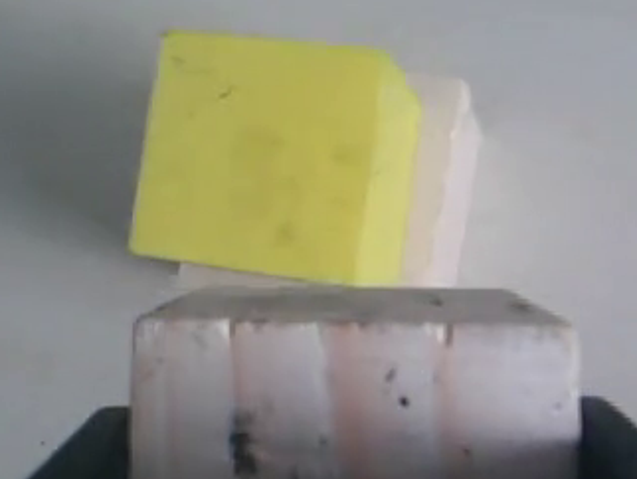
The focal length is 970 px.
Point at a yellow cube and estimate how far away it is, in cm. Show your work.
Position in the image: (277, 143)
Edge pixels: (263, 271), (295, 42)
Apparent span = √((295 - 263)² + (271 - 42)²) = 231 px
Physical span ≈ 5.8 cm
Depth = focal length · physical span / apparent span = 970 · 5.8 / 231 = 24.4 cm
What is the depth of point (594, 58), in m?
0.369
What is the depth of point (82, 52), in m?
0.417
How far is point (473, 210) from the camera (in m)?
0.371
